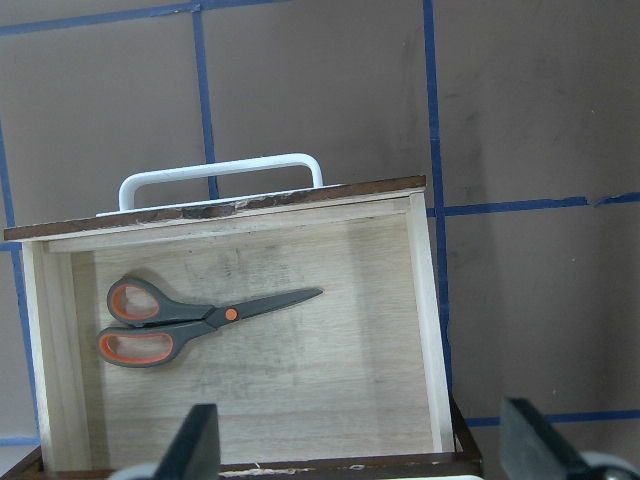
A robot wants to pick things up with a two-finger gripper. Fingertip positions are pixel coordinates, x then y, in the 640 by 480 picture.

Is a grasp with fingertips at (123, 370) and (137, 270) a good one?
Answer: Yes

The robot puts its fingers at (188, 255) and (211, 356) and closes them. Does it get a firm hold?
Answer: No

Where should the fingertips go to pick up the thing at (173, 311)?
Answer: [[139, 373], [152, 273]]

